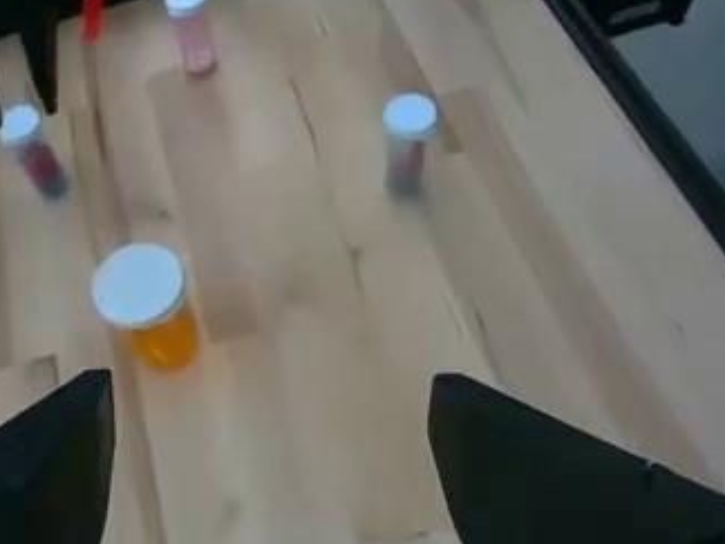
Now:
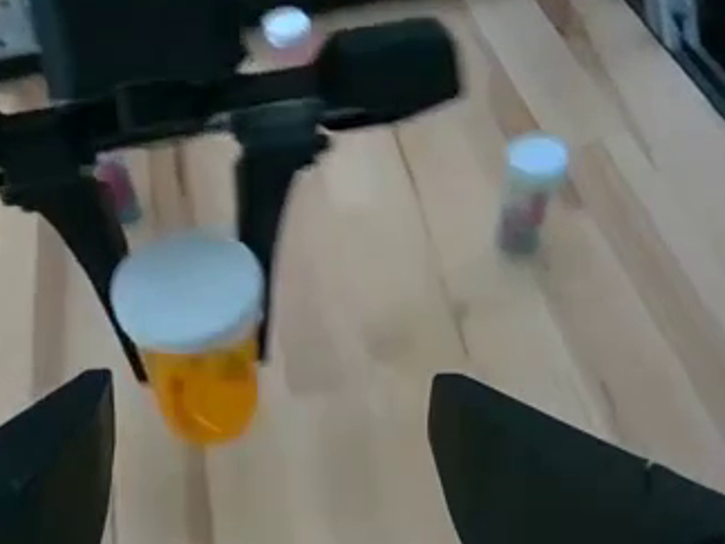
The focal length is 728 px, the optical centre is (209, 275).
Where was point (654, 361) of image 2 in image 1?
[519, 285]
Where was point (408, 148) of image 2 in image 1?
[309, 108]
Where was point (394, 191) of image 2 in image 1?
[297, 146]
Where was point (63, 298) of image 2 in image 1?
[4, 265]
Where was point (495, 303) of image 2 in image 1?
[387, 244]
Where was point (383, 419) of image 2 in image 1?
[293, 356]
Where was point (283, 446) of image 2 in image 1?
[208, 387]
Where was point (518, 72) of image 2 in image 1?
[406, 22]
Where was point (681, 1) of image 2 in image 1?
out of view
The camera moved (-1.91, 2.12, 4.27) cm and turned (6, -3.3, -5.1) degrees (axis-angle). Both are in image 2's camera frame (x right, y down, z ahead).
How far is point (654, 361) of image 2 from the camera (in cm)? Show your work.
Same point in image 1: (519, 285)
Lens distortion: small
Corrected for the turn = (519, 285) rotated by (-6, 3.3, 5.1) degrees = (567, 393)
Shift in x = 567 - 654 = -87 px
Pixels from centre = 567 - 209 = 358 px
Depth = (focal length · move right - pixels from centre · move ahead) / shift = (728 · (-1.91) - 358 · 4.27) / (-87) = (-1390.48 - 1528.66) / (-87) = -2919.14 / (-87) = 33.6 cm
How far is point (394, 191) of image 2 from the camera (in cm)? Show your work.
Same point in image 1: (297, 146)
Lens distortion: small
Corrected for the turn = (297, 146) rotated by (-6, 3.3, 5.1) degrees = (346, 233)
Shift in x = 346 - 394 = -48 px
Pixels from centre = 346 - 209 = 137 px
Depth = (focal length · move right - pixels from centre · move ahead) / shift = (728 · (-1.91) - 137 · 4.27) / (-48) = (-1390.48 - 584.99) / (-48) = -1975.47 / (-48) = 41.2 cm
